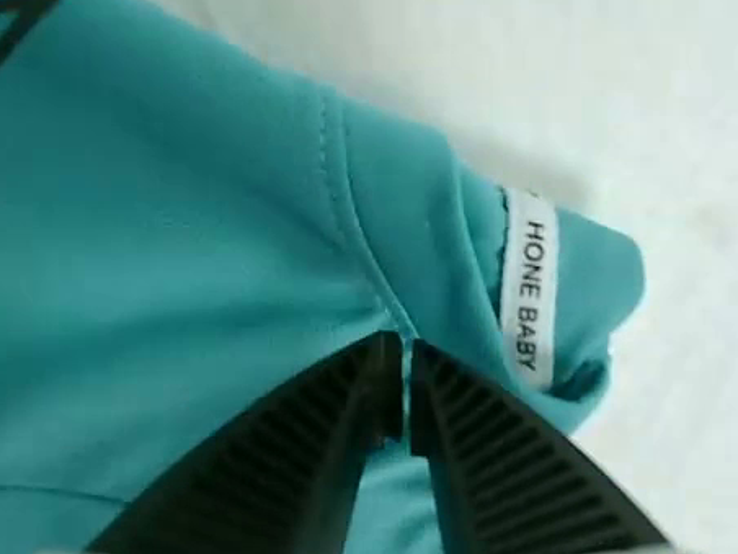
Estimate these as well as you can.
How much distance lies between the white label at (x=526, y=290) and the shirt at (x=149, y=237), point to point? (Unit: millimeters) Just about 74 millimeters.
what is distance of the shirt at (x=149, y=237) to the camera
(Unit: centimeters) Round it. 15 centimeters or so.
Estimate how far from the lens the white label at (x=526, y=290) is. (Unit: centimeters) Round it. Close to 14 centimeters.
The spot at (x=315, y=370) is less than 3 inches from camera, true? No
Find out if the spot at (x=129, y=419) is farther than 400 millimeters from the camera No
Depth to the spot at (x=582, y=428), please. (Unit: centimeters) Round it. The camera is 18 centimeters from the spot at (x=582, y=428).
